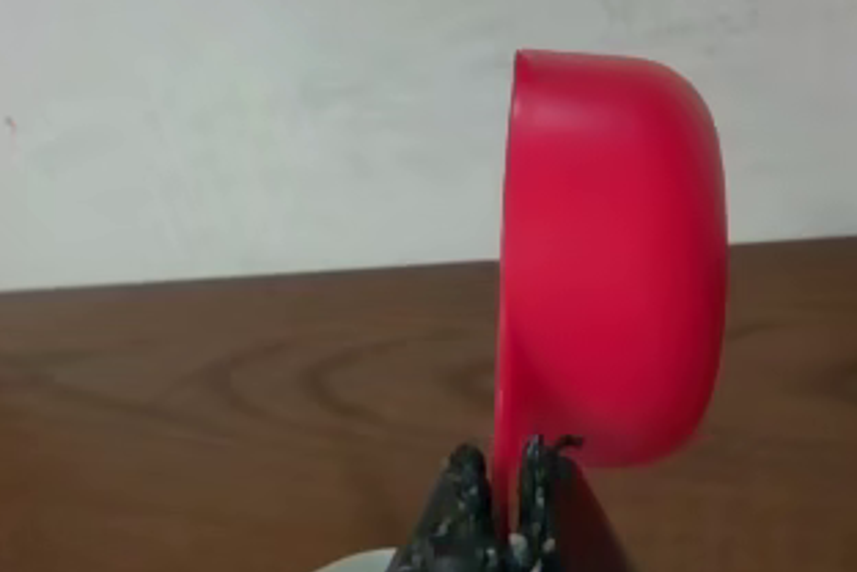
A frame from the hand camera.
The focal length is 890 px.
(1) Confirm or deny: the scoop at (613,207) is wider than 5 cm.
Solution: nope
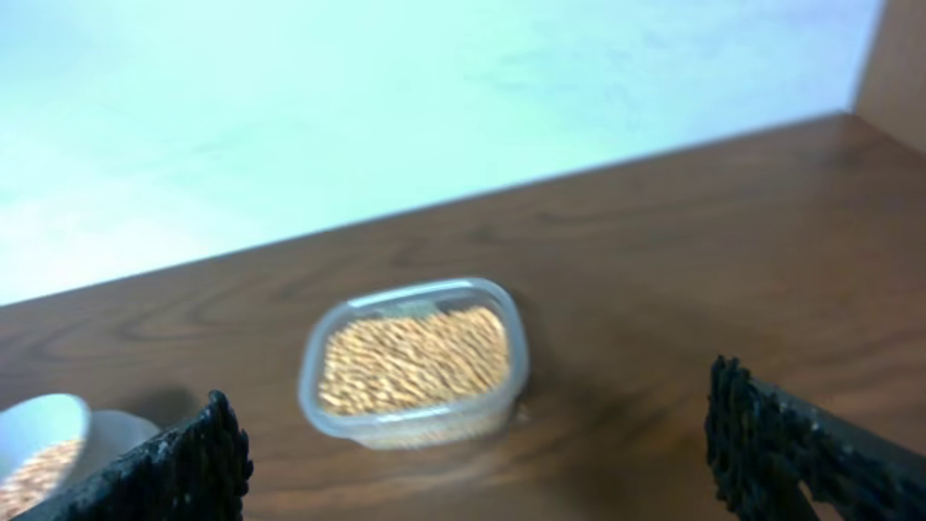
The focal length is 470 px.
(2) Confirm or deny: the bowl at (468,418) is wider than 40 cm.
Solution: nope
